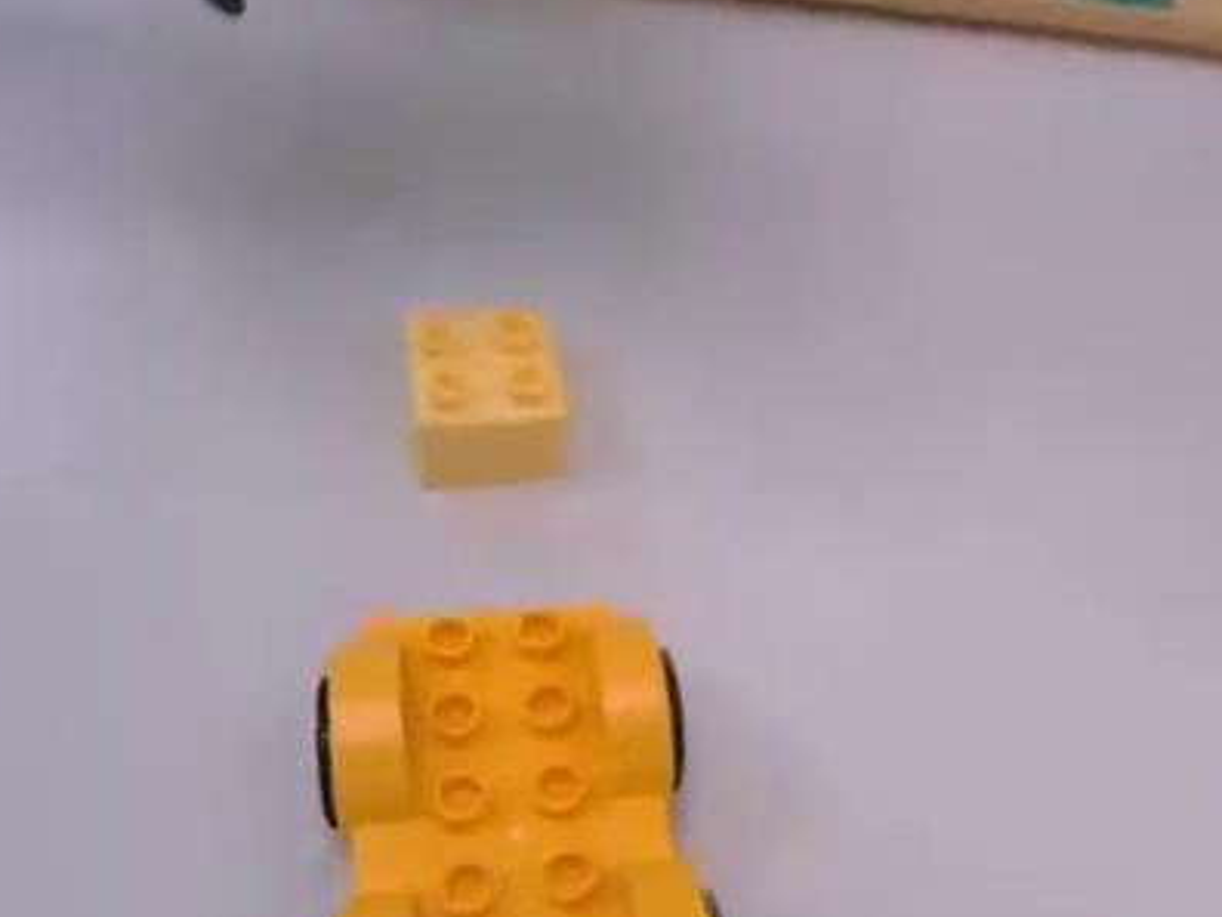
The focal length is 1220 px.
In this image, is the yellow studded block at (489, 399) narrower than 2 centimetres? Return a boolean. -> false
